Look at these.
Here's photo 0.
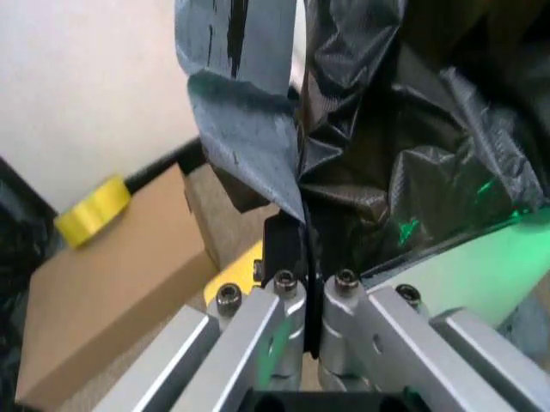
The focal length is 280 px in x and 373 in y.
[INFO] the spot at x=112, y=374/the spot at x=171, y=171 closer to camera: The spot at x=112, y=374.
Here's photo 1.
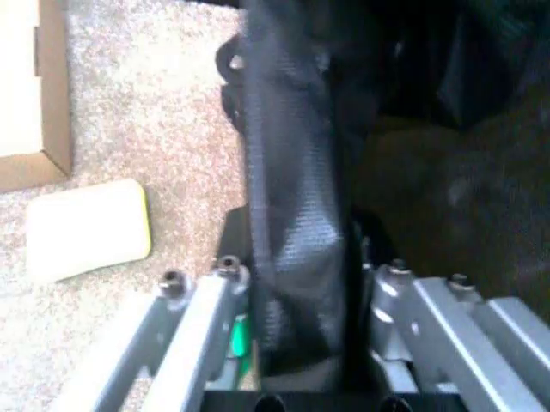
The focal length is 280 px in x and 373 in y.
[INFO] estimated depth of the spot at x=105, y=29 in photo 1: 375 millimetres.
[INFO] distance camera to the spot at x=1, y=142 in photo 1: 266 millimetres.
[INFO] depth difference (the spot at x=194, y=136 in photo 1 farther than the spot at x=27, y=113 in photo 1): 86 millimetres.
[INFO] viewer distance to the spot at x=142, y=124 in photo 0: 509 millimetres.
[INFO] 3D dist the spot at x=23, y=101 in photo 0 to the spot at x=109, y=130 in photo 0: 120 millimetres.
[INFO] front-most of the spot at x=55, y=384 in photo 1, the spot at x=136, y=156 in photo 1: The spot at x=55, y=384 in photo 1.
